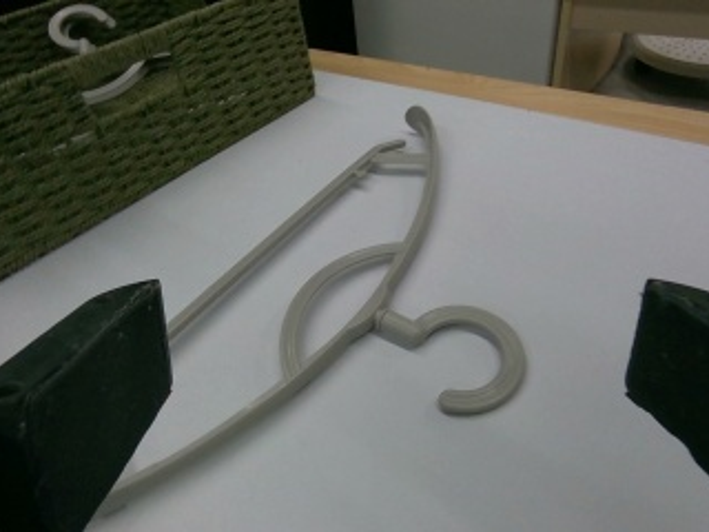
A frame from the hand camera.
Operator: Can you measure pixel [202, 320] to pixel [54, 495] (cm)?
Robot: 24.7
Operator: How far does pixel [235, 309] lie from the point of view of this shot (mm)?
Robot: 304
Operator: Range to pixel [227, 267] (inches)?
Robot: 13.2
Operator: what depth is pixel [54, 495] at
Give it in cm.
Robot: 6.1
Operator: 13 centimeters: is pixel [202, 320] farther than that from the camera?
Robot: Yes
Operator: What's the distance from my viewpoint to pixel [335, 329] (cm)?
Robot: 28.1
